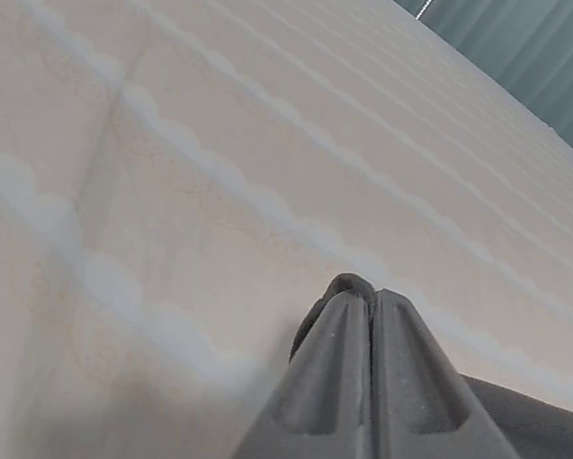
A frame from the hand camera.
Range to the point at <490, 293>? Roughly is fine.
21 centimeters
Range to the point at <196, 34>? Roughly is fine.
24 centimeters
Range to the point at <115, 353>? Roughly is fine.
11 centimeters
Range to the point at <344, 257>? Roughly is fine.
18 centimeters
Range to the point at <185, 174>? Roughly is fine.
16 centimeters
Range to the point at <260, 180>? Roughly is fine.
18 centimeters
